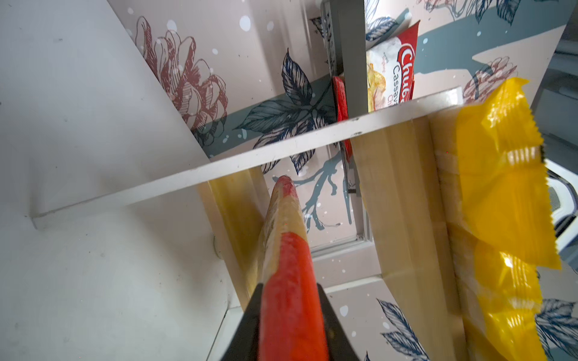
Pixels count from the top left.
Report the depth value at the point at column 457, row 245. Use cm. Just the number.
15.7

please estimate depth for the point at column 240, row 69
Use cm. Just the number.
46.3

The point at column 73, row 320 closer than 10 cm to the lens?
no

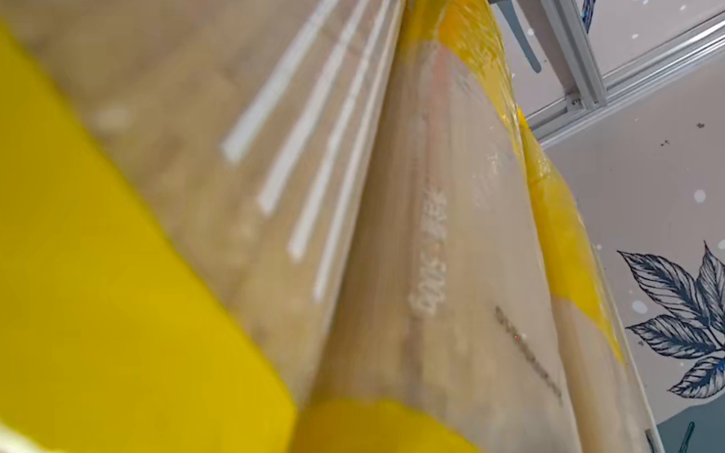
Report the depth value at the point at column 650, row 117. Use cm. Just the number.
71.6

please estimate depth for the point at column 688, row 237
Use cm. Just the number.
64.1

The point at column 710, row 414 closer than 30 cm to the lens?
no

